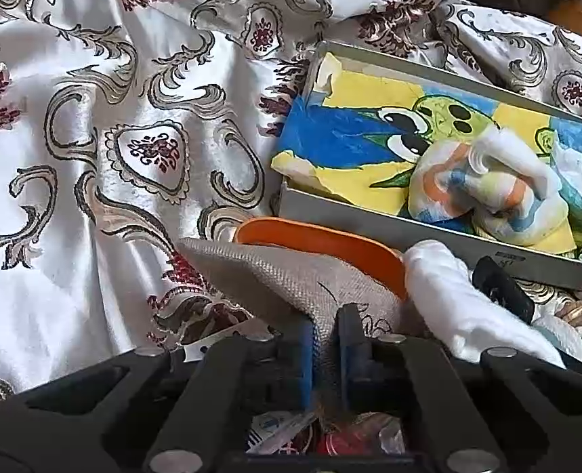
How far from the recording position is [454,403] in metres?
0.076

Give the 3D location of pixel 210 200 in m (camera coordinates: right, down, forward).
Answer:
(-0.054, -0.024, 0.335)

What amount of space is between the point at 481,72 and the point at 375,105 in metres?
0.260

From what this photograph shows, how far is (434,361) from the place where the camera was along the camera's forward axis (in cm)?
9.3

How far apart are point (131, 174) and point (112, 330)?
11.0 cm

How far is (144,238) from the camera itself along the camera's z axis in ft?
0.872

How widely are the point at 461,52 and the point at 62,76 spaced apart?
577 mm

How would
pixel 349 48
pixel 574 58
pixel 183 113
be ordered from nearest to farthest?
pixel 183 113 < pixel 349 48 < pixel 574 58

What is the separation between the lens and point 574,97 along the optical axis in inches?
23.22

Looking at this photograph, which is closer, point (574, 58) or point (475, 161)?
point (475, 161)

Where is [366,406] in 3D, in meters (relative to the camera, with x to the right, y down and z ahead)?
(0.016, 0.037, 0.103)

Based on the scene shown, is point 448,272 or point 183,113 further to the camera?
point 183,113

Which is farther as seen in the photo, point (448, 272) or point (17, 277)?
point (17, 277)

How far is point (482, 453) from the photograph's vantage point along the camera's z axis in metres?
0.062

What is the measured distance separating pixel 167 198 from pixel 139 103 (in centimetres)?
11.6

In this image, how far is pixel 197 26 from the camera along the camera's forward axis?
51.6cm

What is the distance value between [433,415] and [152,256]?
21.1 centimetres

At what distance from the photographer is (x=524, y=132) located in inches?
20.24

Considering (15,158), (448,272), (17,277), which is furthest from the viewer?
(15,158)

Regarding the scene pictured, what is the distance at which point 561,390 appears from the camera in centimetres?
8.0

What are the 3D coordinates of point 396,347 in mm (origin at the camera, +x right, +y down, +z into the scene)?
(22, 23, 103)

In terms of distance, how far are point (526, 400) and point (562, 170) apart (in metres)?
0.406

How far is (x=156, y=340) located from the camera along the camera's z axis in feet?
0.763
